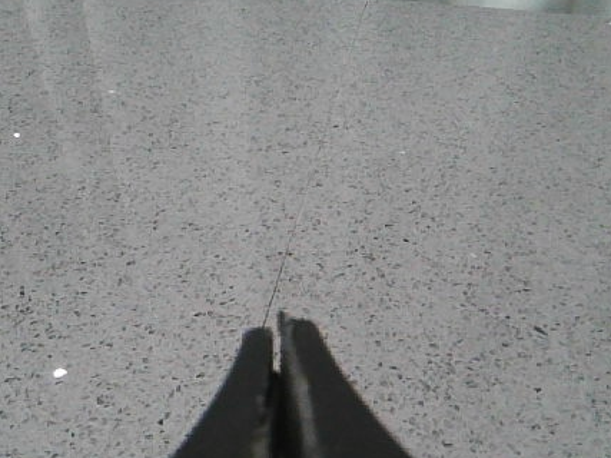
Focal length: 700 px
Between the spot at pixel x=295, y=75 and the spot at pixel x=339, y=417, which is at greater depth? the spot at pixel x=295, y=75
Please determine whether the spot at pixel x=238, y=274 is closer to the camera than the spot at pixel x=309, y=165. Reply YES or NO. YES
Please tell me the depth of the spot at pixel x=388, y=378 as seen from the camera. 30.8 cm
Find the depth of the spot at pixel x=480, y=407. 29.9 cm
